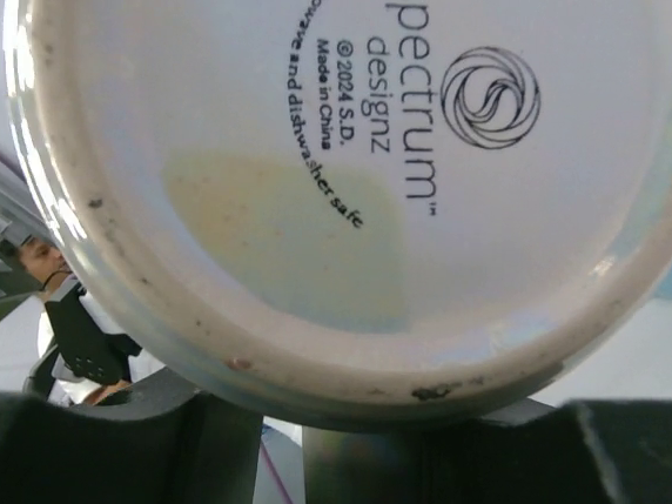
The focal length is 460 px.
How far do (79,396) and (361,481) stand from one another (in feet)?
1.847

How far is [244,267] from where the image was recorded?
68mm

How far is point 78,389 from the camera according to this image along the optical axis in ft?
1.798

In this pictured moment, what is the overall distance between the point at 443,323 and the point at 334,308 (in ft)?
0.056

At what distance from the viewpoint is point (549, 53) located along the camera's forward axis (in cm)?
7.3

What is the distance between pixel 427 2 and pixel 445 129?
0.065ft

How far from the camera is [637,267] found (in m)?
0.074

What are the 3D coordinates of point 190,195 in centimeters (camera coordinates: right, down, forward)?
(-2.1, -0.8, 6.6)

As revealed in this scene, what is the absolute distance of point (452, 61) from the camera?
0.071m

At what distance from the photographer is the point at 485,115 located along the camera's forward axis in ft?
0.237

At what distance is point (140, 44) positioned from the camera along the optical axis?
65 millimetres

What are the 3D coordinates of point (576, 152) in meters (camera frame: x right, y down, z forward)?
(0.039, -0.016, 0.074)

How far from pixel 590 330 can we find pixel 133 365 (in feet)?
1.423

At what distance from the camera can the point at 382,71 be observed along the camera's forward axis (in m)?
0.070

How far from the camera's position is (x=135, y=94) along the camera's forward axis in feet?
0.212

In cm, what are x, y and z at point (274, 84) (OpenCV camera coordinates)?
(-0.9, -2.5, 6.7)

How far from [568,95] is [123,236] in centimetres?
7.2

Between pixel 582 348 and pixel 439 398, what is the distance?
25 mm
